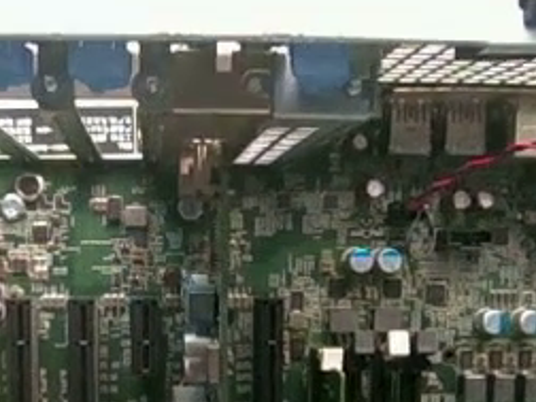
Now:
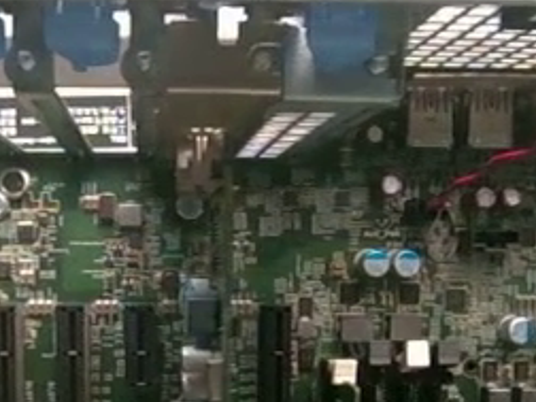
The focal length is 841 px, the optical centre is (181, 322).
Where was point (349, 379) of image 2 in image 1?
[336, 366]
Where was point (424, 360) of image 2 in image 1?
[405, 349]
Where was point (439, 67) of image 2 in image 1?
[416, 82]
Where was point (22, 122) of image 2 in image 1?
[37, 130]
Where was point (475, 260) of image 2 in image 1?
[452, 258]
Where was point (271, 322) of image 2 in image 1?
[265, 314]
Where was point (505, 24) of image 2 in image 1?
[458, 55]
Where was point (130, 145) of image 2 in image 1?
[136, 152]
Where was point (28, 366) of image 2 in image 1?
[42, 355]
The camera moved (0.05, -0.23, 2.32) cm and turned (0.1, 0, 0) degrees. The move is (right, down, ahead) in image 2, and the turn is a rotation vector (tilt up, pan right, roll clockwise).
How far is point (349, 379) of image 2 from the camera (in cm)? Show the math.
In image 1: (336, 366)
Lens distortion: small
Corrected for the turn = (336, 366) rotated by (-0.1, 0, 0) degrees = (336, 367)
Shift in x = 336 - 349 = -13 px
Pixels from centre = 336 - 181 = 155 px
Depth = (focal length * move right - pixels from centre * move ahead) / shift = (841 * 0.05 - 155 * 2.32) / (-13) = (42.05 - 359.6) / (-13) = -317.55 / (-13) = 24.4 cm
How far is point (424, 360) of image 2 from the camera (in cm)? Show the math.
In image 1: (405, 349)
Lens distortion: small
Corrected for the turn = (405, 349) rotated by (-0.1, 0, 0) degrees = (405, 350)
Shift in x = 405 - 424 = -19 px
Pixels from centre = 405 - 181 = 224 px
Depth = (focal length * move right - pixels from centre * move ahead) / shift = (841 * 0.05 - 224 * 2.32) / (-19) = (42.05 - 519.68) / (-19) = -477.63 / (-19) = 25.1 cm
